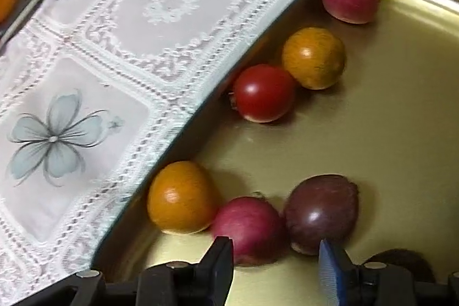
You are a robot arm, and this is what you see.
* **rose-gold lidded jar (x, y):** No rose-gold lidded jar in this image.
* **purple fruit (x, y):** (x=320, y=213)
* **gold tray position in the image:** (x=440, y=100)
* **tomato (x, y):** (x=263, y=92)
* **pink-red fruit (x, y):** (x=248, y=235)
